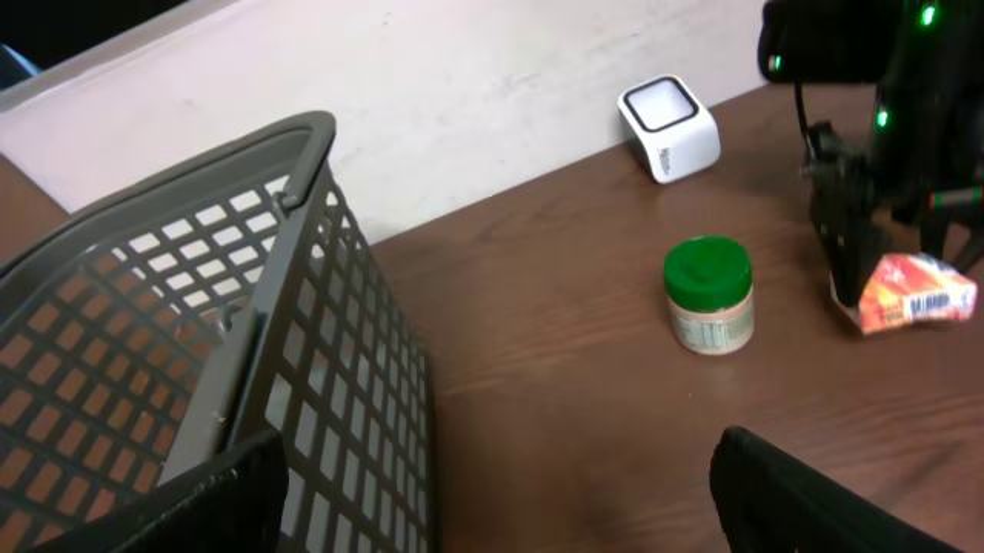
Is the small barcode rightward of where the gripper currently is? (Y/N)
Y
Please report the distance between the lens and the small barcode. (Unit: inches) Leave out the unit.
12.9
